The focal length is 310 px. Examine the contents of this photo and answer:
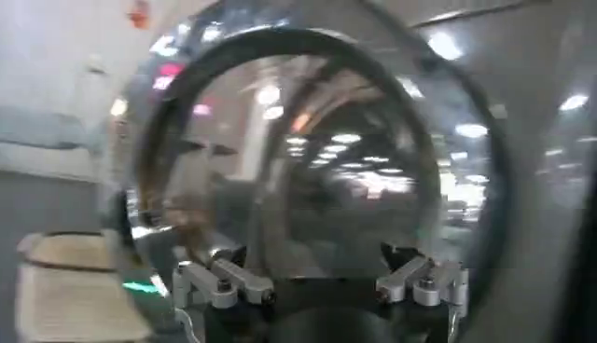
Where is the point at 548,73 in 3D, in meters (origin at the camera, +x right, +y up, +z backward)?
(0.311, 0.132, -0.385)

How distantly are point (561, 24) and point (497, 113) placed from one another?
0.125 metres

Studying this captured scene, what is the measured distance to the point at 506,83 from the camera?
0.412 meters

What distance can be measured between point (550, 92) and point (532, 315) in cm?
26.8

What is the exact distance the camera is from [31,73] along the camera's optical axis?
97.83 inches

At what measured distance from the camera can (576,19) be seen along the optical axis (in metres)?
0.376

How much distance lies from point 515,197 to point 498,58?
19.4cm

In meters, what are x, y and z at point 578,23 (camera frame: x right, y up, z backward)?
(0.337, 0.187, -0.374)

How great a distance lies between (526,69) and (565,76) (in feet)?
0.140

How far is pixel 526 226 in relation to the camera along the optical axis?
363 mm

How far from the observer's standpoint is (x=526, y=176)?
14.77 inches

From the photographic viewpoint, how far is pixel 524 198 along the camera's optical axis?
37.1 centimetres

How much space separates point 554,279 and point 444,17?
0.395m

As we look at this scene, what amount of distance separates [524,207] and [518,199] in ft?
0.036

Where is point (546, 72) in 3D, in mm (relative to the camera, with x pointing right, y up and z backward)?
(309, 133, -387)

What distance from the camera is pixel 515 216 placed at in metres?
0.373

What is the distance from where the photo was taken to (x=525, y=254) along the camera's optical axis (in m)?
0.358

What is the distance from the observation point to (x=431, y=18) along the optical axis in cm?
49.7
